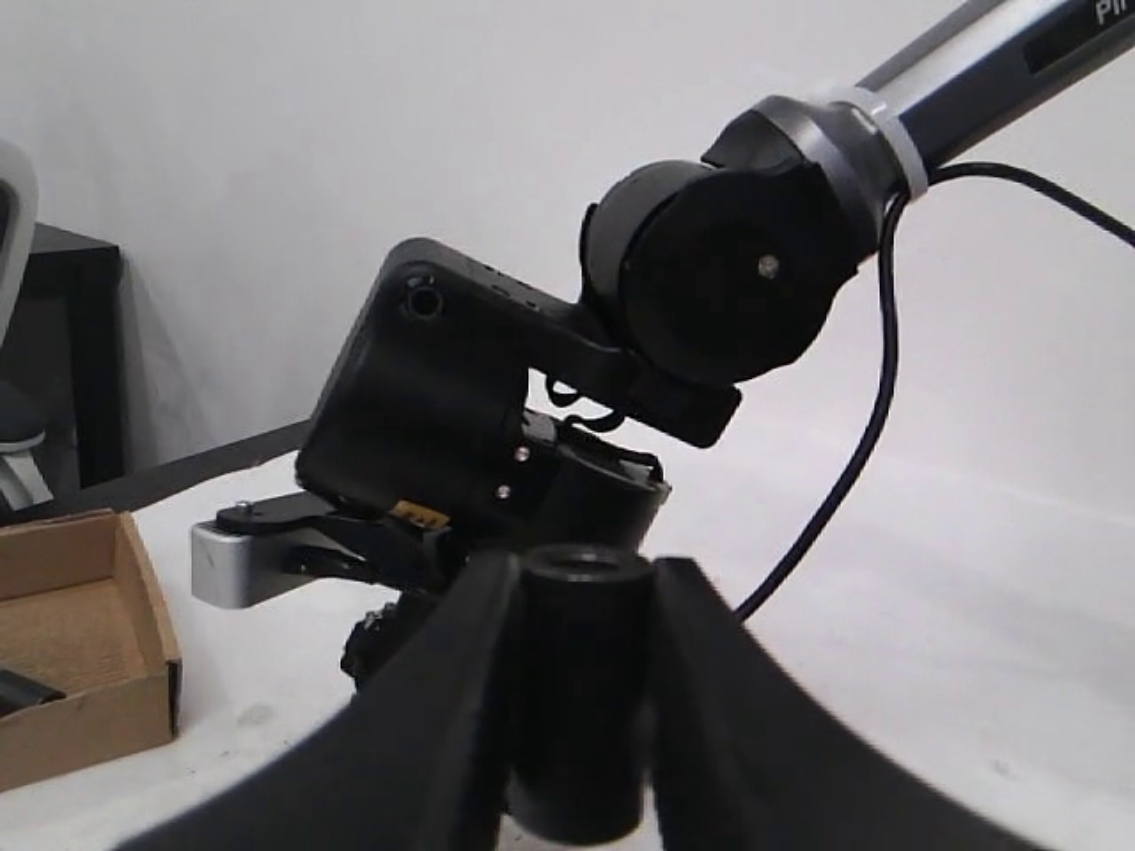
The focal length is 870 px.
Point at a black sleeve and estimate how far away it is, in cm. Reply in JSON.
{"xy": [571, 683], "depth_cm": 10.4}
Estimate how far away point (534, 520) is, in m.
0.259
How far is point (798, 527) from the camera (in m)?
0.629
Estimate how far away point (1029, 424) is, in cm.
71.9
